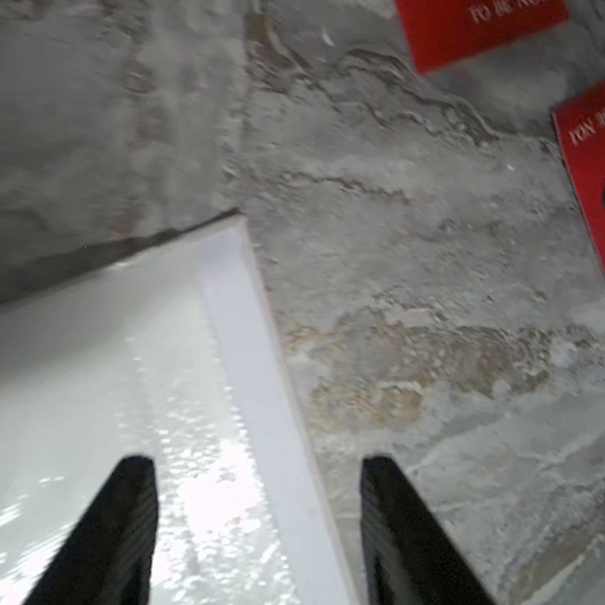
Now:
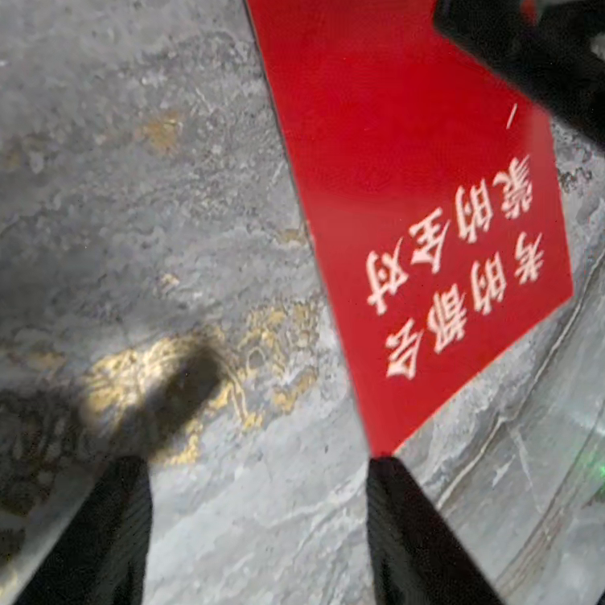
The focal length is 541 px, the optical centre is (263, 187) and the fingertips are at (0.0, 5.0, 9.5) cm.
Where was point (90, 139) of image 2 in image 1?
[467, 226]
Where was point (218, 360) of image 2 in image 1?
[505, 351]
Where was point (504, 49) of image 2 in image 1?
out of view
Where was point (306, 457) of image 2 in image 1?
[539, 424]
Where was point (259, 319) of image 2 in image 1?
[519, 337]
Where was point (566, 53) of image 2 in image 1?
out of view
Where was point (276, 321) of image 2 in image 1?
[527, 340]
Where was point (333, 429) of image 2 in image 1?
[555, 412]
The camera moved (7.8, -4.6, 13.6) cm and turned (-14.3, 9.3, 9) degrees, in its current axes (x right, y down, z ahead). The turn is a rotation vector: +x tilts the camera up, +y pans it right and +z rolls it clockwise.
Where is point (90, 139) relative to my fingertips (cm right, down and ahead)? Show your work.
Match in image 1: (467, 226)
Lens distortion: small
Corrected for the turn = (467, 226) rotated by (14.3, -9.3, -9) degrees = (368, 66)
Parallax in x = 368 - 90 = 278 px
Pixels from centre = 368 - 263 = 105 px
Depth = (focal length * move right - pixels from centre * move ahead) / parallax = (541 * 7.8 - 105 * 13.6) / 278 = (4219.8 - 1428) / 278 = 2791.8 / 278 = 10.0 cm
Right of the camera = (x - centre x) * depth / focal length = (90 - 263) * 10.0 / 541 = -3.2 cm
Down from the camera = (y - centre y) * depth / focal length = (139 - 187) * 10.0 / 541 = -0.9 cm
From the fingertips = (right, down, depth) - fingertips = (-3.2, -0.9, 10.0) - (0.0, 5.0, 9.5) = (-3.2, -5.9, 0.5) cm
Is that point where the fingertips would close? no
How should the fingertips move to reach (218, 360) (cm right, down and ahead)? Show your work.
Match in image 1: (505, 351)
Lens distortion: small
Corrected for the turn = (505, 351) rotated by (14.3, -9.3, -9) degrees = (410, 177)
Parallax in x = 410 - 218 = 192 px
Pixels from centre = 410 - 263 = 147 px
Depth = (focal length * move right - pixels from centre * move ahead) / parallax = (541 * 7.8 - 147 * 13.6) / 192 = (4219.8 - 1999.2) / 192 = 2220.6 / 192 = 11.6 cm
Right of the camera ≈ -1.0 cm
Down from the camera ≈ 3.5 cm
From the fingertips = (right, down, depth) - fingertips = (-1.0, 3.5, 11.6) - (0.0, 5.0, 9.5) = (-1.0, -1.5, 2.1) cm
Is that point where the fingertips would close? no
